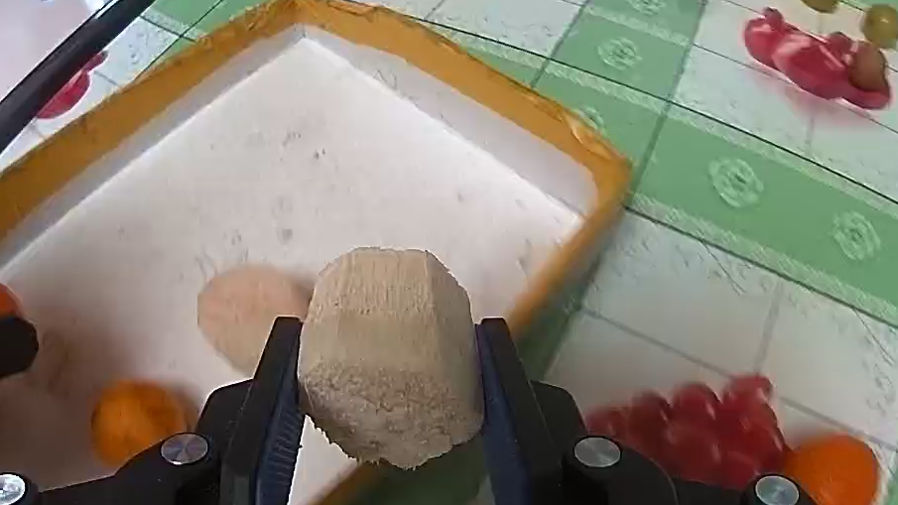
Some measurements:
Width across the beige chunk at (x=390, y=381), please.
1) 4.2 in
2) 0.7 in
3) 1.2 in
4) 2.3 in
3) 1.2 in
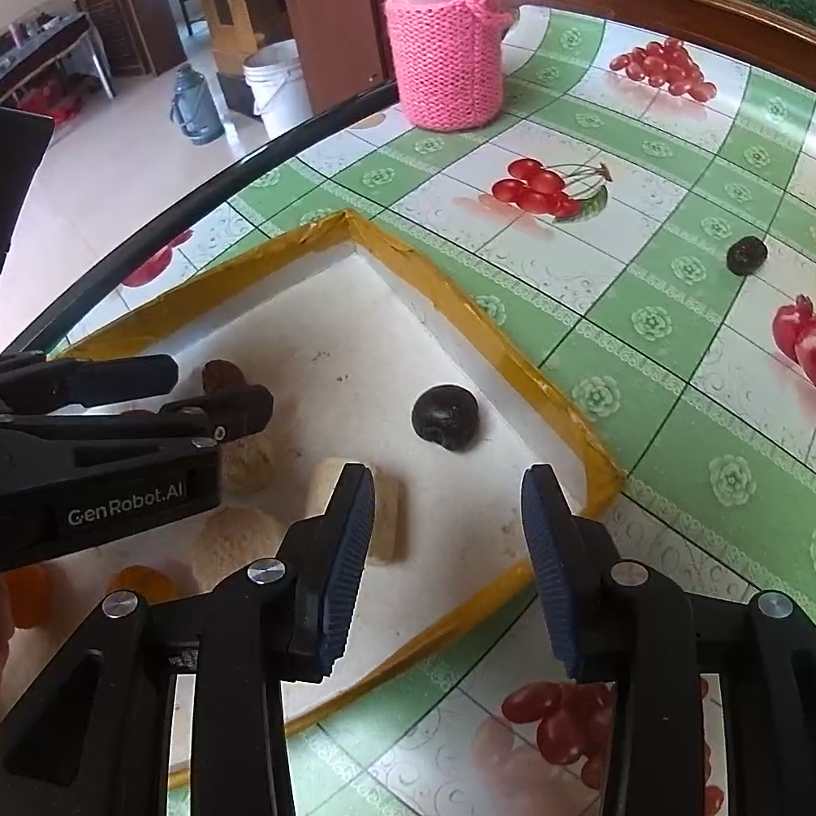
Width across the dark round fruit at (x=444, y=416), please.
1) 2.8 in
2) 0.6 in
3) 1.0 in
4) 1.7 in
3) 1.0 in
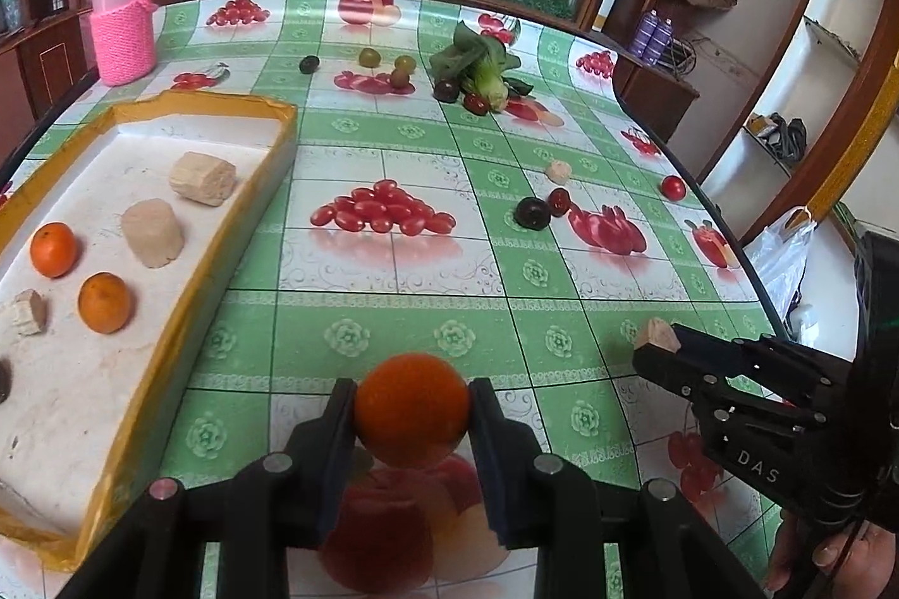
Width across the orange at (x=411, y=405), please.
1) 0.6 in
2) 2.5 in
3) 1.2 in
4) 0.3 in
3) 1.2 in
